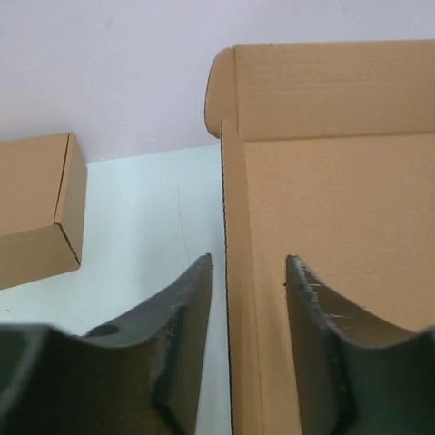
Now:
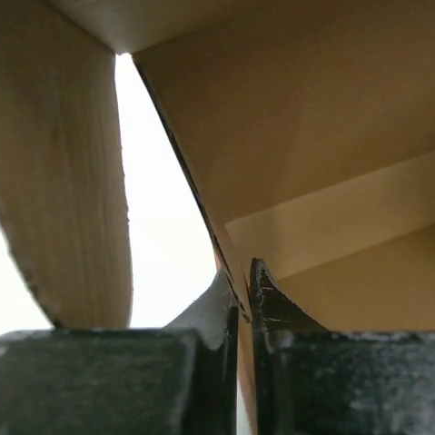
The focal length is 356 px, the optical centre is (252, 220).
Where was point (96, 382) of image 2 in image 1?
on the gripper
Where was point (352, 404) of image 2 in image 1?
on the gripper
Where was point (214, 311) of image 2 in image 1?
on the gripper
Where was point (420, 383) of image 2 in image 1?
on the gripper
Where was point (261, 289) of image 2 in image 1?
on the gripper
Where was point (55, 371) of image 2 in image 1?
on the gripper
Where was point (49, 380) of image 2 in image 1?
on the gripper
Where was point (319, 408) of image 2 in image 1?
on the gripper
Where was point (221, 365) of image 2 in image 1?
on the gripper
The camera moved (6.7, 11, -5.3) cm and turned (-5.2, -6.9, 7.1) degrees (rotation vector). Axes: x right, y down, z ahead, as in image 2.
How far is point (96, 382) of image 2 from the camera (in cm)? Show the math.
In image 1: it moves with the camera, so can't triangulate
Estimated depth: about 3.1 cm
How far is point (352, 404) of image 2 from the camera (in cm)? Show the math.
In image 1: it moves with the camera, so can't triangulate
Estimated depth: about 3.0 cm
